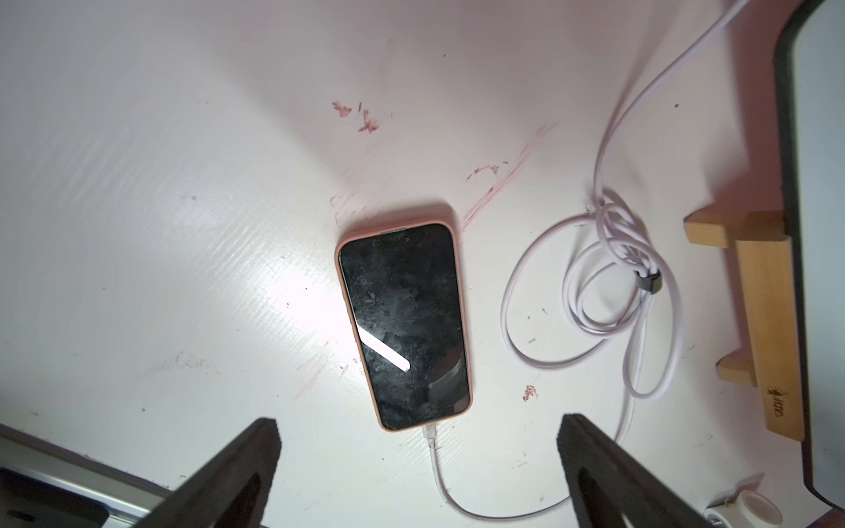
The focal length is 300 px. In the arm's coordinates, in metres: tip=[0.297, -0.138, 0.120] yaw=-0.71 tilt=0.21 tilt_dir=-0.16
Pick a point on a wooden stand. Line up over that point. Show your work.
Wooden stand: at (752, 233)
Going straight down, the gripper lands at: (390, 289)
Offset right in the image: about 0.208 m
Offset up in the image: about 0.034 m
Image right, in the arm's axes = (cos(yaw), sin(yaw)) = (cos(-0.71), sin(-0.71)) = (0.758, -0.652)
Image up, in the arm's axes = (-sin(yaw), cos(yaw)) = (0.652, 0.758)
Move = offset right * image right + offset up * image up = 0.208 * (0.758, -0.652) + 0.034 * (0.652, 0.758) = (0.180, -0.110) m
Target = tip + move = (0.297, -0.138) + (0.180, -0.110) = (0.477, -0.248) m
Distance to move = sqrt(0.180^2 + (-0.110)^2) = 0.211 m
Lined up to begin with (within 0.02 m)? 0.211 >= 0.02, so no
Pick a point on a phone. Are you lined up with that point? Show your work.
Phone: at (397, 265)
Going straight down, the gripper lands at: (390, 289)
Offset right in the image: about 0.005 m
Offset up in the image: about 0.015 m
Image right, in the arm's axes = (cos(yaw), sin(yaw)) = (cos(-0.71), sin(-0.71)) = (0.758, -0.652)
Image up, in the arm's axes = (-sin(yaw), cos(yaw)) = (0.652, 0.758)
Move = offset right * image right + offset up * image up = 0.005 * (0.758, -0.652) + 0.015 * (0.652, 0.758) = (0.014, 0.008) m
Target = tip + move = (0.297, -0.138) + (0.014, 0.008) = (0.311, -0.130) m
Distance to move = sqrt(0.014^2 + 0.008^2) = 0.016 m
Lined up (within 0.02 m)? 0.016 < 0.02, so yes
